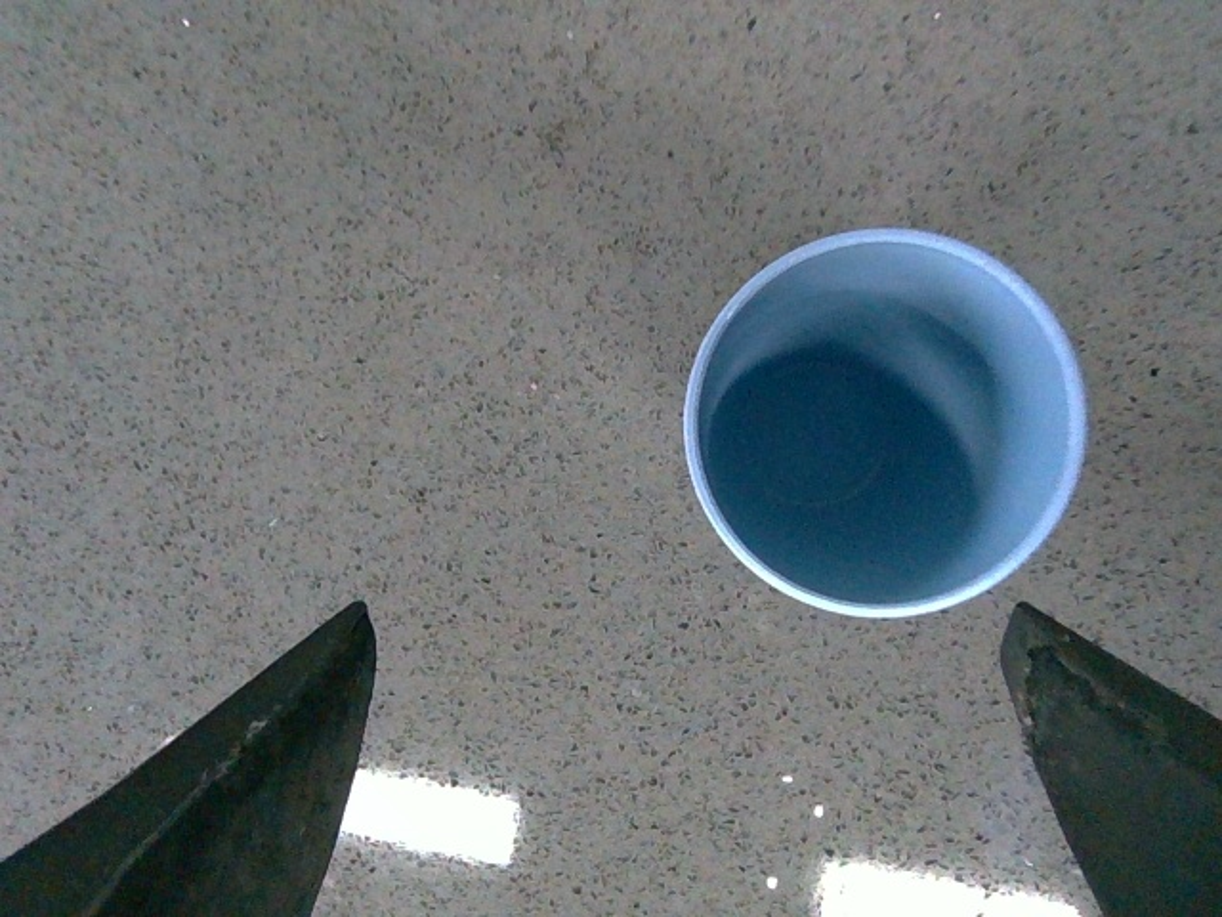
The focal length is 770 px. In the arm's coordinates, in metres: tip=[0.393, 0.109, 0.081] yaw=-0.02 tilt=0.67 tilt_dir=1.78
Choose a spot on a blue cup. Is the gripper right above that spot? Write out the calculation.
Blue cup: pixel (884, 411)
Where the gripper would land: (710, 591)
Error right in the picture ~ 0.056 m
Error up in the picture ~ 0.060 m
Picture right, in the arm's axes = (cos(yaw), sin(yaw)) = (cos(-0.02), sin(-0.02)) = (1.000, -0.020)
Picture up, in the arm's axes = (-sin(yaw), cos(yaw)) = (0.020, 1.000)
Move = error right * picture right + error up * picture up = 0.056 * (1.000, -0.020) + 0.060 * (0.020, 1.000) = (0.057, 0.059) m
New position = tip + move = (0.393, 0.109) + (0.057, 0.059) = (0.450, 0.168) m
Length of the move = sqrt(0.057**2 + 0.059**2) = 0.082 m
Lined up (within 0.02 m)? 0.082 >= 0.02, so no
